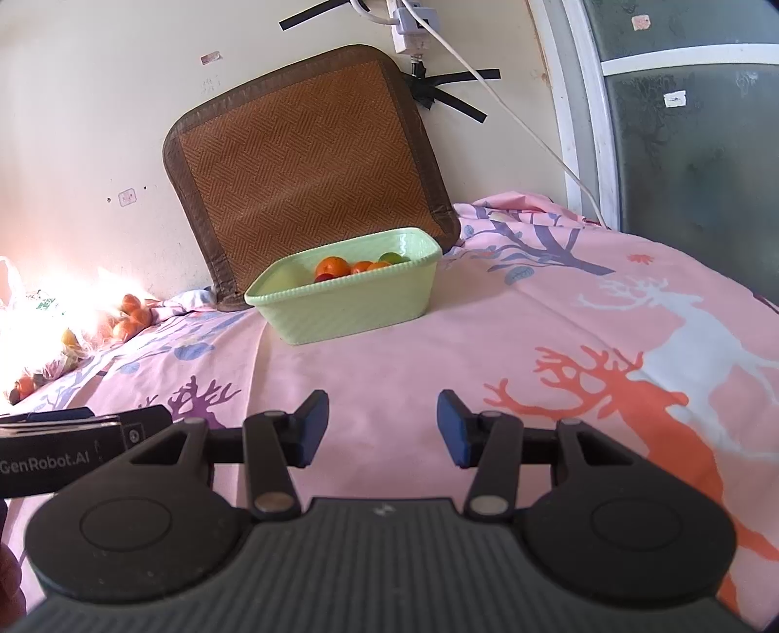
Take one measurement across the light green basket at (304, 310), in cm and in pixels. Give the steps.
True size ≈ 14.9 cm
Edge pixels: (256, 307), (435, 267)
Size in the image = √((435 − 256)² + (307 − 267)²) = 183 px
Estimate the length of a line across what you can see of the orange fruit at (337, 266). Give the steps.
True size ≈ 3.9 cm
Edge pixels: (316, 266), (350, 266)
Size in the image = 350 − 316 = 34 px
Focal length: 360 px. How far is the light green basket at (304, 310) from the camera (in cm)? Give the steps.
Depth = focal length × true size / size in the image = 360 × 14.9 / 183 = 29.3 cm
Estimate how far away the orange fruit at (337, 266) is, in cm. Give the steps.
Depth = focal length × true size / size in the image = 360 × 3.9 / 34 = 41.3 cm
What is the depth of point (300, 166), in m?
0.496
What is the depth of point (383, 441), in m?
0.186
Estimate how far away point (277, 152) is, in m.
0.483
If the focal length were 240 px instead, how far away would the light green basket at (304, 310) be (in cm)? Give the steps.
Depth = focal length × true size / size in the image = 240 × 14.9 / 183 = 19.5 cm
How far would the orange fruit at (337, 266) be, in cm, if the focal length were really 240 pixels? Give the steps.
Depth = focal length × true size / size in the image = 240 × 3.9 / 34 = 27.5 cm
